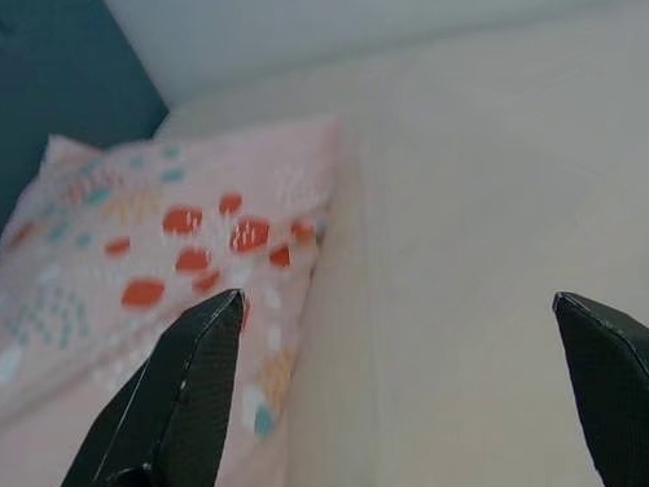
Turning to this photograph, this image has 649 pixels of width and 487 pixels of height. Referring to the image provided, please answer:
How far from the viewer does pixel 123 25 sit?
868mm

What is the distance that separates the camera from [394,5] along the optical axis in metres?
0.815

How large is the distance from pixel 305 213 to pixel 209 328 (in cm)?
43.3

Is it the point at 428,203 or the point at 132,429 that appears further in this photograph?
the point at 428,203

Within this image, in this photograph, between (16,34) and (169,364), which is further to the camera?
(16,34)

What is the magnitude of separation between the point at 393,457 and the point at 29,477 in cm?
23.9

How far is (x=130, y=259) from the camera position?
1.430 feet

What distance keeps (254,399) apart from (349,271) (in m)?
0.193

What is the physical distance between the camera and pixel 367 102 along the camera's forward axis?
0.780 m

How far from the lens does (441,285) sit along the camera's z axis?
0.494 metres

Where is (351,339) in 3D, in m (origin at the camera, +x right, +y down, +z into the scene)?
(0.025, 0.088, 0.483)

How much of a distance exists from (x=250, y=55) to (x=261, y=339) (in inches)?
24.13

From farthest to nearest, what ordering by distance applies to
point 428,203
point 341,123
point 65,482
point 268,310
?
point 341,123 → point 428,203 → point 268,310 → point 65,482

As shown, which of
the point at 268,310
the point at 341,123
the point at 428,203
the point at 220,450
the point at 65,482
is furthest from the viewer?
the point at 341,123

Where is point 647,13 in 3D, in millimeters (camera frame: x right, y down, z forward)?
(484, -346, 757)

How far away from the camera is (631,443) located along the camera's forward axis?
0.256ft

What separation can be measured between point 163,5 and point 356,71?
323 millimetres

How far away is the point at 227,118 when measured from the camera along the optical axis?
86.2 centimetres

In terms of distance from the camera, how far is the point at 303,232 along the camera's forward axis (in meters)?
0.509

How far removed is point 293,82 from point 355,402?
0.607m

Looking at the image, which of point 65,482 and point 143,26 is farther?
point 143,26

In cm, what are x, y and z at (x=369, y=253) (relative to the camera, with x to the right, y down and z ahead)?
(4.8, 1.0, 55.4)

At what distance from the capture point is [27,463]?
1.105ft
